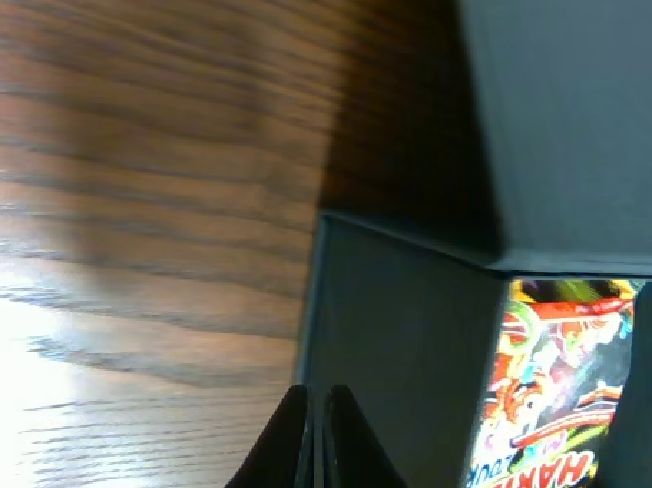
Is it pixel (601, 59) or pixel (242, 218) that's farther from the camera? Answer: pixel (242, 218)
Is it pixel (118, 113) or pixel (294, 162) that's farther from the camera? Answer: pixel (294, 162)
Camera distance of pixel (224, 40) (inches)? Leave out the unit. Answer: 5.3
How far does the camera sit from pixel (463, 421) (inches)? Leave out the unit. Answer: 4.7
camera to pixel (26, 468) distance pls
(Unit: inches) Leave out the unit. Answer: 5.4
